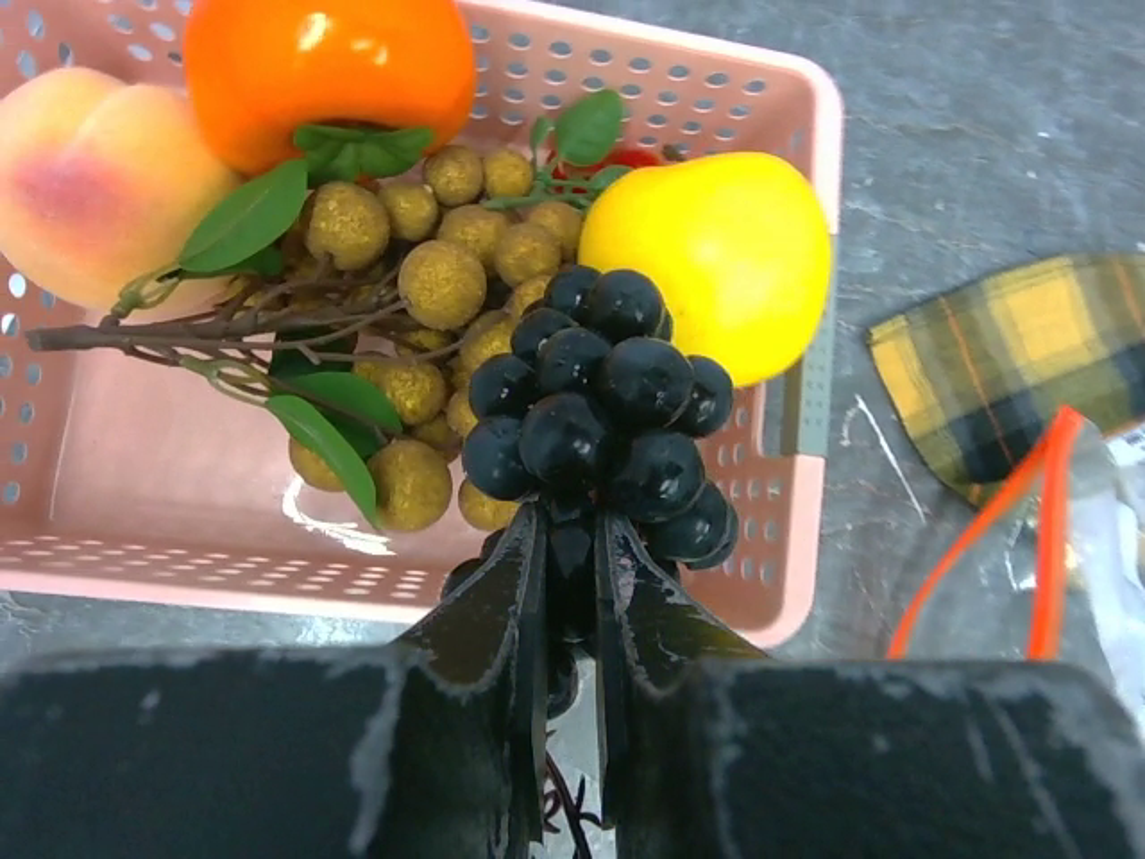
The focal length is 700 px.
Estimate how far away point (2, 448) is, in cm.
24.4
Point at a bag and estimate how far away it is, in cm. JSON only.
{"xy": [1051, 589], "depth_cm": 24.5}
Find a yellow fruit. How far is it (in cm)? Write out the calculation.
Location: (729, 231)
Opposite edges: (635, 170), (815, 327)
Apparent span = √((815 − 635)² + (327 − 170)²) = 239 px
Physical span ≈ 7.0 cm
Distance = focal length × physical span / apparent span = 700 × 7.0 / 239 = 20.5 cm
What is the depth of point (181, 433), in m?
0.280
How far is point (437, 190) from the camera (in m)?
0.244
